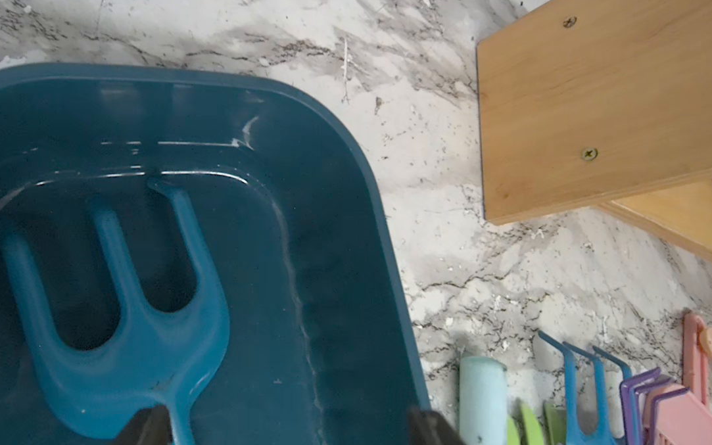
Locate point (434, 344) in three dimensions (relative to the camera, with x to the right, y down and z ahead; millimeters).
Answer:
(43, 66, 281)

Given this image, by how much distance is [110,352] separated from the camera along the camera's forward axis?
15.1 centimetres

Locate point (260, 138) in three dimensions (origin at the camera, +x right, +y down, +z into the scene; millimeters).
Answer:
(-44, -36, 194)

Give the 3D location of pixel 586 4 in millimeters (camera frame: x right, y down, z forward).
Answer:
(151, -138, 314)

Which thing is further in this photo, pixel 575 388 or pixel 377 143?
pixel 575 388

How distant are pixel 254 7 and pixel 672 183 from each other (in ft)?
0.809

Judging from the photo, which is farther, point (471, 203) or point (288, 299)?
point (471, 203)

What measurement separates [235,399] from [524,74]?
282 mm

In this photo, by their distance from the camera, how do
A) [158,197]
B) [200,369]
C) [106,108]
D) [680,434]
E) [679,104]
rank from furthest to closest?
[680,434] > [679,104] > [158,197] > [200,369] > [106,108]

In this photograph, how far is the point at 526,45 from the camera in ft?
1.118

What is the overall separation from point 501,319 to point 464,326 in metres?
0.035

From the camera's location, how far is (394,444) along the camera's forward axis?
192 mm

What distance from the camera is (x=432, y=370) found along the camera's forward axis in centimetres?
27.6

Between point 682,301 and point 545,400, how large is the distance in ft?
0.766

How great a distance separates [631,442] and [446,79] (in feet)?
0.842

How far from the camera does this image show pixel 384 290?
0.614 feet

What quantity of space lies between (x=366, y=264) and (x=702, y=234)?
10.99 inches

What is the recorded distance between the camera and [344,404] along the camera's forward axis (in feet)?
0.696

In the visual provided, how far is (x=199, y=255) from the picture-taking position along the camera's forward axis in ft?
0.596

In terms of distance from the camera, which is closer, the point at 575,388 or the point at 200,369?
the point at 200,369

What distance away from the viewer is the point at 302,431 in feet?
0.705

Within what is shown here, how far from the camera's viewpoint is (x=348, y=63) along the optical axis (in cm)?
28.9

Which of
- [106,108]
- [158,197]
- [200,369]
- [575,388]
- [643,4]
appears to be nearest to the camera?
[106,108]
